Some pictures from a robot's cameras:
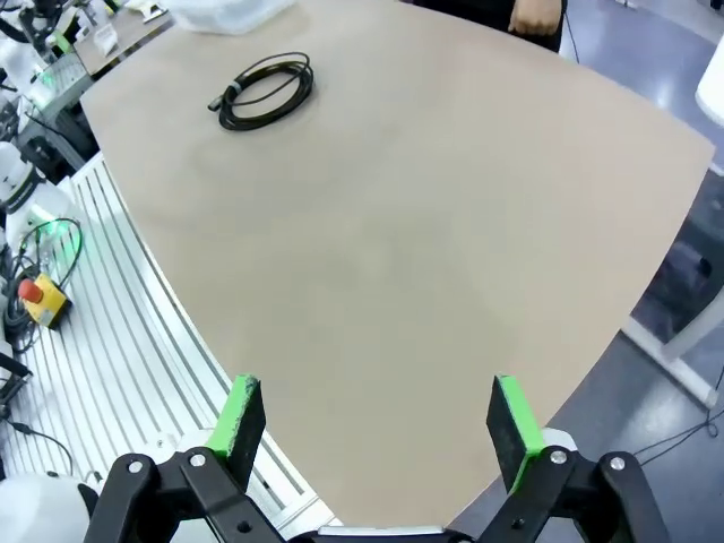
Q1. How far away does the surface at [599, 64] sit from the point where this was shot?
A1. about 1802 millimeters

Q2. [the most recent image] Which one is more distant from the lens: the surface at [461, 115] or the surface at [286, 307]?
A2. the surface at [461, 115]

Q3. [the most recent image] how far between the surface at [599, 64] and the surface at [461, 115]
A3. about 2077 millimeters

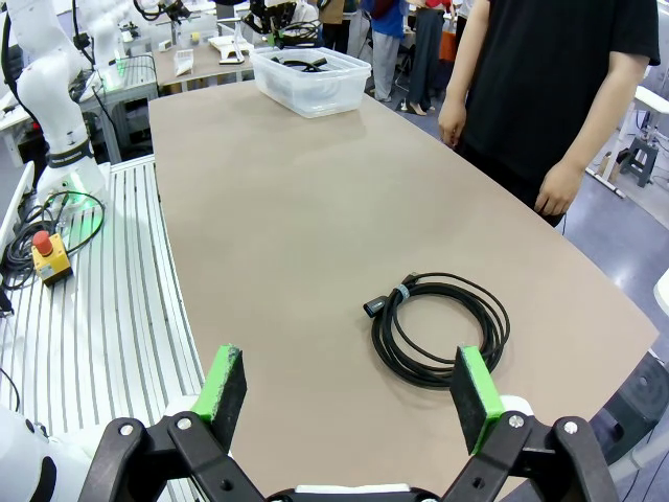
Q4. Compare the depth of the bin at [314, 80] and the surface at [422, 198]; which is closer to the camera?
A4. the surface at [422, 198]

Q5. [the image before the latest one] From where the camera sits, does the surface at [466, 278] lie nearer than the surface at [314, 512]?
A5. yes

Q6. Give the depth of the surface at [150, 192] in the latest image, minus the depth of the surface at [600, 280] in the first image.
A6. 548 millimeters

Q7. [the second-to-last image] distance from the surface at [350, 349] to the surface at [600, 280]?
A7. about 230 millimeters

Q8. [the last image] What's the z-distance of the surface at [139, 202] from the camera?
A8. about 841 millimeters

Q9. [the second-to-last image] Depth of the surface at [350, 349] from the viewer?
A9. about 343 millimeters

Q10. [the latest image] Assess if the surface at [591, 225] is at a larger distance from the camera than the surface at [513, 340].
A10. yes

